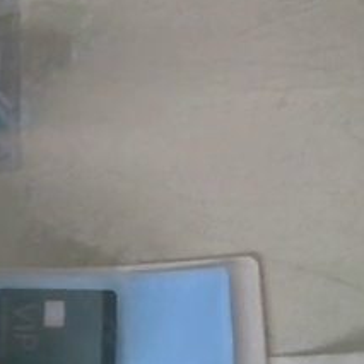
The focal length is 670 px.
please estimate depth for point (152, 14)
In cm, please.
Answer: 34
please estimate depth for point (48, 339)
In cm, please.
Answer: 31
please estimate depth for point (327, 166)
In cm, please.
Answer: 30
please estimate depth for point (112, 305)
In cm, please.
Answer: 31
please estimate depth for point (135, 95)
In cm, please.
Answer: 34
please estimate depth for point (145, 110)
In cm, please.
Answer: 34
